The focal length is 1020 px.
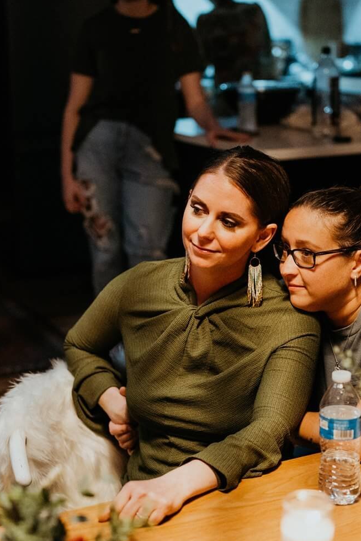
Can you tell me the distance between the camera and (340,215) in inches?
71.1

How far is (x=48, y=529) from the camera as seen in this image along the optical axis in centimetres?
104

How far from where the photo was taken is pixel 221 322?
1.86 metres

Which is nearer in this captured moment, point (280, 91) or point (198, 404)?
point (198, 404)

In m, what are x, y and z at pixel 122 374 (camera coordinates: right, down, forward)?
(-0.12, 0.21, 2.06)

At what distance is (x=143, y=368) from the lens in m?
1.92

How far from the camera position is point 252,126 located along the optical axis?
415 cm

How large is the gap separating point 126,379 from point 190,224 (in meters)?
0.37

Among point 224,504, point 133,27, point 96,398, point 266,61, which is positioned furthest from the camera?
point 266,61

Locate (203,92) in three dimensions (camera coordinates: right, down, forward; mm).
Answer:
(92, -707, 4064)

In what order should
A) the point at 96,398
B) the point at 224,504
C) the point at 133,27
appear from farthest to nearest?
the point at 133,27 → the point at 96,398 → the point at 224,504

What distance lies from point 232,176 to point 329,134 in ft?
7.68

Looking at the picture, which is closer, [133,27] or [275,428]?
[275,428]

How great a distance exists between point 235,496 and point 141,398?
13.8 inches

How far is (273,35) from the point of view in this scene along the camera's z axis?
8005mm

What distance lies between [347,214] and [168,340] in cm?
41

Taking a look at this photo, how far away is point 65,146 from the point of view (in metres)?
4.10

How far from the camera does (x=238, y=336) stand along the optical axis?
1846 millimetres

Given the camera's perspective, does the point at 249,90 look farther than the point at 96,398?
Yes

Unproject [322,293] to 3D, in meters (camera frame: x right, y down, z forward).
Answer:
(0.26, 0.04, 1.83)

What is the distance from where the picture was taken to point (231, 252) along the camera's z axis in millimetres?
1839

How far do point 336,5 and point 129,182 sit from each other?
14.3 feet

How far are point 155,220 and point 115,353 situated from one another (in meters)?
2.17
